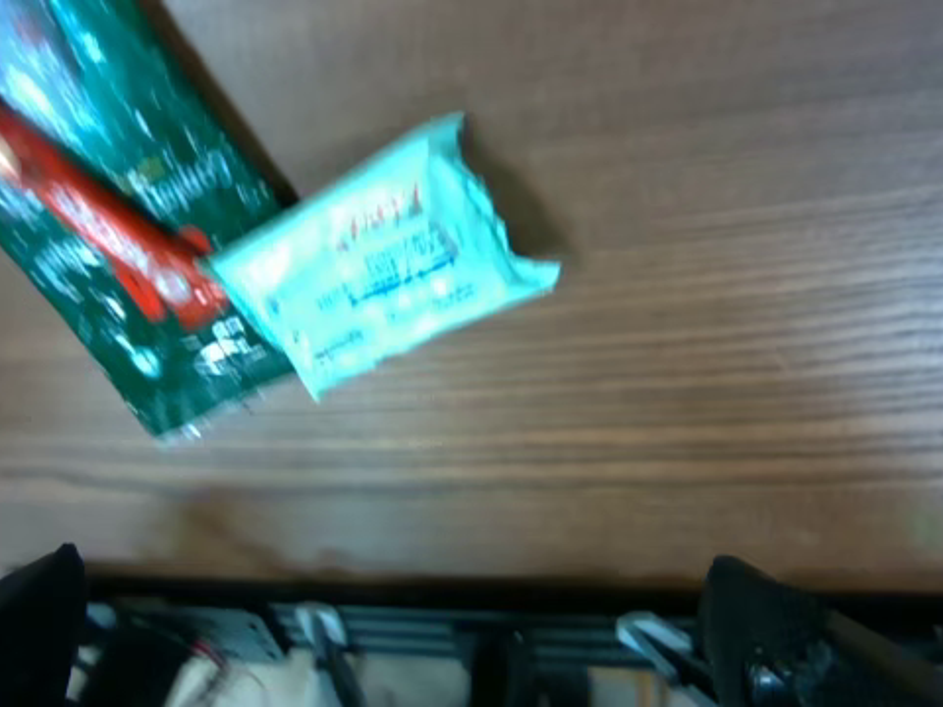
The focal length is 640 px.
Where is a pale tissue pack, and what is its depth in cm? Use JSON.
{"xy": [370, 271], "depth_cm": 24.8}
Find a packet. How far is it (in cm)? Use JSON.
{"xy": [69, 61], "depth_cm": 23.4}
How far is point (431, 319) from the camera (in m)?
0.255
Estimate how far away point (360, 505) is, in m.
0.379
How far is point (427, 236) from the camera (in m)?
0.236
